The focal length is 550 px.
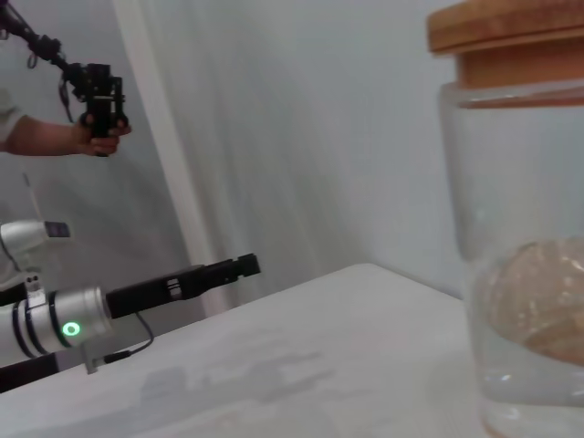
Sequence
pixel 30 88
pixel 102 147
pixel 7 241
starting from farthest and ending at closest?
pixel 30 88 > pixel 102 147 > pixel 7 241

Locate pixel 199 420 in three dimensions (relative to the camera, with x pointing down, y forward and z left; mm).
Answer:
(209, 581, 103)

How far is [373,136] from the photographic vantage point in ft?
2.681

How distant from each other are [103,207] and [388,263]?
1176 mm

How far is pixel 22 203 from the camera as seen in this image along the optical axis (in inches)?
67.05

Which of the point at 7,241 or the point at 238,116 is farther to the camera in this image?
the point at 238,116

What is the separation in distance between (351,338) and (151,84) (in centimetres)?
130.7

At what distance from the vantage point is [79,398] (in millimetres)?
678

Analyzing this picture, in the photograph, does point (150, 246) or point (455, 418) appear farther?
point (150, 246)

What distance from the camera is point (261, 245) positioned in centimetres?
134.5

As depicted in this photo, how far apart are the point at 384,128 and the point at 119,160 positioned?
1.195 meters

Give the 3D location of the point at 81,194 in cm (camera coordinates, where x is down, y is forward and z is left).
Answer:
(-8.0, 174.3, 67.8)

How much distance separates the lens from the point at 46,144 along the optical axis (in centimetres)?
113.7

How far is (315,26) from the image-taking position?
0.874m

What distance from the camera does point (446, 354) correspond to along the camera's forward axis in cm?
61.7

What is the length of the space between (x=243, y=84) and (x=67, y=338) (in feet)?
2.686

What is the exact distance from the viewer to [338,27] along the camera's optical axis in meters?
0.821

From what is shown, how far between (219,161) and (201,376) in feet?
2.815

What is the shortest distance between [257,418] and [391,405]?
0.134m

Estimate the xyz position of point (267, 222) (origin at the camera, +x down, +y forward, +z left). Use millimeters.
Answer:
(4, 1269, 70)

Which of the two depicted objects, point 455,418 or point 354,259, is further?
point 354,259

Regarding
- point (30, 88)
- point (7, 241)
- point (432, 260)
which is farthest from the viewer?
point (30, 88)

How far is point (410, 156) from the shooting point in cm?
75.4
